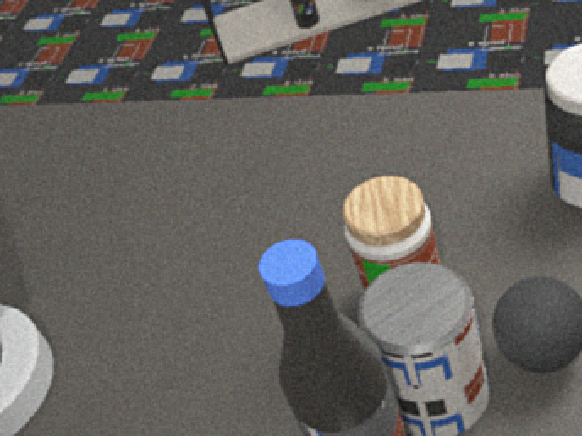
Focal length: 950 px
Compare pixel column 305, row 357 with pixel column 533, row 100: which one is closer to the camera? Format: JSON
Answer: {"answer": "pixel column 305, row 357"}
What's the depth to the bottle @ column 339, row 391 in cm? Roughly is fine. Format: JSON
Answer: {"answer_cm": 52}
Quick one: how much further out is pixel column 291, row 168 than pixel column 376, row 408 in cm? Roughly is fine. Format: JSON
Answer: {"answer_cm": 34}
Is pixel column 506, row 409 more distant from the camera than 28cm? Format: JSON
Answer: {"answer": true}
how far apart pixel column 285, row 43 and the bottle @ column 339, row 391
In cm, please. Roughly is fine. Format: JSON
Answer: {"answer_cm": 189}
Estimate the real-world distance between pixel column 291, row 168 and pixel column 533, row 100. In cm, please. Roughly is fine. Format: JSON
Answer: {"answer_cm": 23}
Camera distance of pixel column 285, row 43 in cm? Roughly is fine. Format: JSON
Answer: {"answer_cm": 233}
